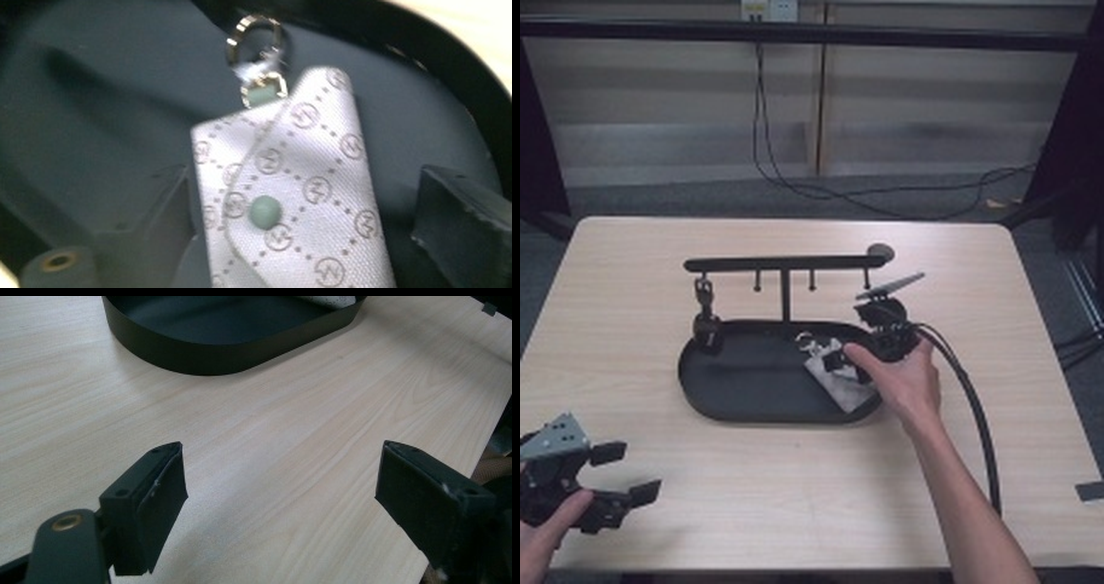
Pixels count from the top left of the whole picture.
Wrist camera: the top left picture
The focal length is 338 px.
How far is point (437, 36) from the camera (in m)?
0.100
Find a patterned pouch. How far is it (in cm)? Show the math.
Pixel: (298, 228)
Opposite edges: (205, 228), (377, 207)
Size in pixels = sqrt((377 - 205)^2 + (228 - 207)^2) = 173 px
True size ≈ 5.3 cm
Depth = focal length * true size / size in pixels = 338 * 5.3 / 173 = 10.4 cm
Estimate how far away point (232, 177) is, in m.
0.114
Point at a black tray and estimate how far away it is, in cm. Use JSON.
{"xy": [62, 97], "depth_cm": 18.3}
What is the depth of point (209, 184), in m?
0.113
